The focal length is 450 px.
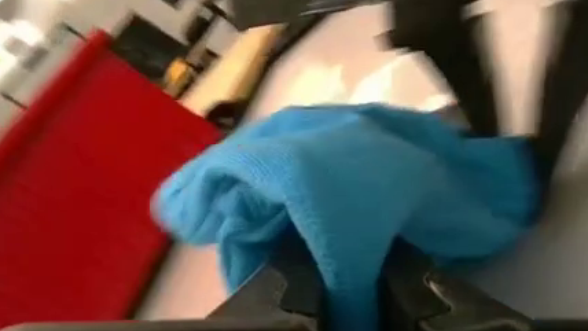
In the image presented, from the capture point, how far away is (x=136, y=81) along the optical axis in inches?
22.74

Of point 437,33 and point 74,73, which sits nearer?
point 437,33

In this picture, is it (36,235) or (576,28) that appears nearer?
(576,28)

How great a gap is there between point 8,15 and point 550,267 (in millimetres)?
4393

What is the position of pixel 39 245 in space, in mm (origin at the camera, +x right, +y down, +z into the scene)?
(-261, 81, 456)

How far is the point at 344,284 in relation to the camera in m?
0.075

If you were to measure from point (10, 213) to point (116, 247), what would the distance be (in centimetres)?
11.0

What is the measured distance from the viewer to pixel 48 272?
0.453 metres

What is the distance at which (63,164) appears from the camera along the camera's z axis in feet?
1.616

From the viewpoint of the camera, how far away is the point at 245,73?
2.374 ft

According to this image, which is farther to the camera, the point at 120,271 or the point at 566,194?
the point at 120,271

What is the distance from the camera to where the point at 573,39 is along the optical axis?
0.138 m

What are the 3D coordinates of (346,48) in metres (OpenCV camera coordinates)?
(0.055, -0.121, 0.457)

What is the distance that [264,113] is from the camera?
569 millimetres

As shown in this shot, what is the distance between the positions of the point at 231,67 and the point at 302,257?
815 millimetres

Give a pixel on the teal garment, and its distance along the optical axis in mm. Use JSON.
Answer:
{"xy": [351, 263], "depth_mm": 77}

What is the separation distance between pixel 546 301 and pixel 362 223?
0.096 m

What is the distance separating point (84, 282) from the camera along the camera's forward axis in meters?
0.468
